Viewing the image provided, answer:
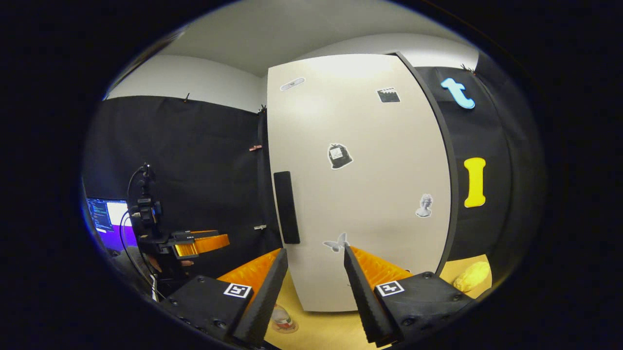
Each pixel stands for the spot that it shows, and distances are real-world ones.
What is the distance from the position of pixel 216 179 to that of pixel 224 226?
382 mm

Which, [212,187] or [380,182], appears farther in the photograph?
[212,187]

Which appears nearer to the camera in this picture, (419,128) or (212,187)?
(419,128)

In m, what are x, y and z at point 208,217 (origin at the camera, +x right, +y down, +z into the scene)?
(-0.711, 0.296, 0.873)

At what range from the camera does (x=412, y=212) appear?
27.4cm

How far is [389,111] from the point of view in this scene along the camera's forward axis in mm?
289

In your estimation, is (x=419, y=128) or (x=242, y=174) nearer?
(x=419, y=128)

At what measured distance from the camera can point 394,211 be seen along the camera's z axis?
0.29 metres

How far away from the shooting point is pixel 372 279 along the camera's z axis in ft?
0.26

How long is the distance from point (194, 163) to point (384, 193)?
1.20 meters

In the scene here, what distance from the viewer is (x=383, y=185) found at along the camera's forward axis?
0.30 metres

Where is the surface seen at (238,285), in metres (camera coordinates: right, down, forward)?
(-0.045, 0.074, 0.066)

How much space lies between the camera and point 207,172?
0.94 meters

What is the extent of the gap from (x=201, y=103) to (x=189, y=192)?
2.999ft

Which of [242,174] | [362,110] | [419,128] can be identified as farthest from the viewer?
[242,174]

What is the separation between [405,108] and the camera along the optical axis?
274 millimetres

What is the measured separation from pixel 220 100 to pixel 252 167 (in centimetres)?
91.0

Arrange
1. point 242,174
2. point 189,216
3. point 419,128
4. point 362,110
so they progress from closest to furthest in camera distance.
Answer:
point 419,128 → point 362,110 → point 189,216 → point 242,174

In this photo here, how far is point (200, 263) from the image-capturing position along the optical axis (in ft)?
2.45

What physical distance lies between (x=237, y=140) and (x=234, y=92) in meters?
0.77

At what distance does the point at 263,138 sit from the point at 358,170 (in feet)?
3.72

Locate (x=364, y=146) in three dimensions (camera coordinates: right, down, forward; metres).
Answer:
(0.109, -0.078, 0.314)

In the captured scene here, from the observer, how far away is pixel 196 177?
0.91 meters
